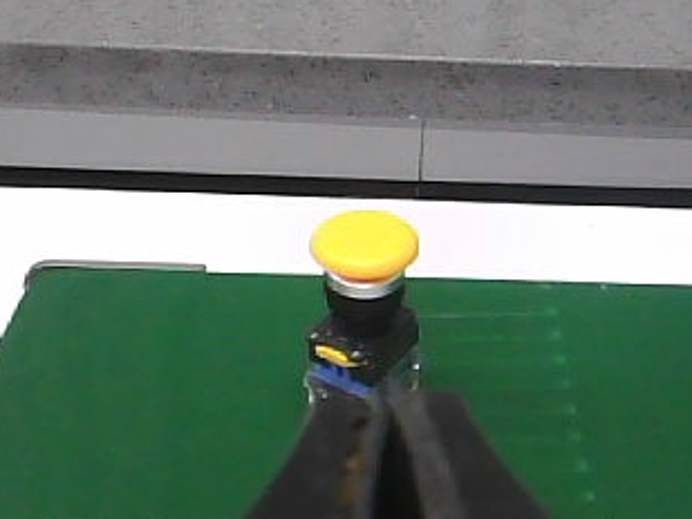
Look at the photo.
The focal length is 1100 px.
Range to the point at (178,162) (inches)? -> 26.5
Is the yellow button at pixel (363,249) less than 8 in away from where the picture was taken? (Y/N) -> N
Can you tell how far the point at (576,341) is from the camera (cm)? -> 44.8
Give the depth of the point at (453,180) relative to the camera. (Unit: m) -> 0.668
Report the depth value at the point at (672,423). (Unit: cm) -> 40.8
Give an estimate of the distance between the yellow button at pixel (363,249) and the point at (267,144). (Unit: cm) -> 28.6
